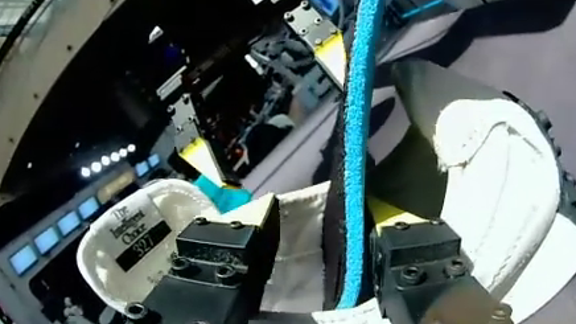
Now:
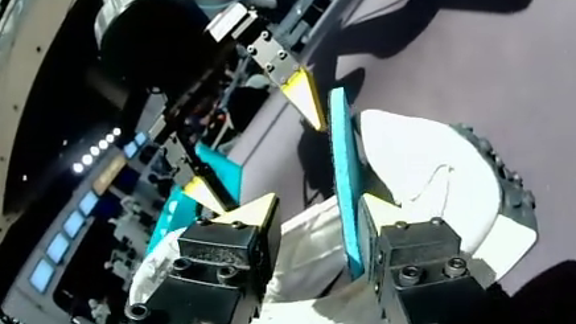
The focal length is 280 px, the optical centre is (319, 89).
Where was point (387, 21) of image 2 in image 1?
[421, 56]
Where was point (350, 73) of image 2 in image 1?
[381, 103]
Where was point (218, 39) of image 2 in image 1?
[257, 1]
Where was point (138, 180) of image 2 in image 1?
hidden
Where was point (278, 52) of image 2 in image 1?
[315, 19]
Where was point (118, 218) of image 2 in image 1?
hidden
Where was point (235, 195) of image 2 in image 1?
hidden
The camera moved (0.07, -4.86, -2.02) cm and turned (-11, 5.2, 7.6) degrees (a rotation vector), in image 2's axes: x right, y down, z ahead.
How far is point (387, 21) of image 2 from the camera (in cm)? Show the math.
Match in image 1: (421, 56)
Lens distortion: small
Without the rotation = (421, 56) rotated by (11, -5.2, -7.6) degrees = (388, -11)
Shift in y = -11 - 21 = -32 px
Pixels from centre = -11 - 89 = -100 px
Depth = (focal length · move down - pixels from centre · move ahead) / shift = (280 · (-4.86) - (-100) · (-2.02)) / (-32) = (-1360.8 - 202) / (-32) = -1562.8 / (-32) = 48.8 cm
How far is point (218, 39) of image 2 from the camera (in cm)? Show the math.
Match in image 1: (257, 1)
Lens distortion: too large to triangulate
Depth ≈ 18.8 cm
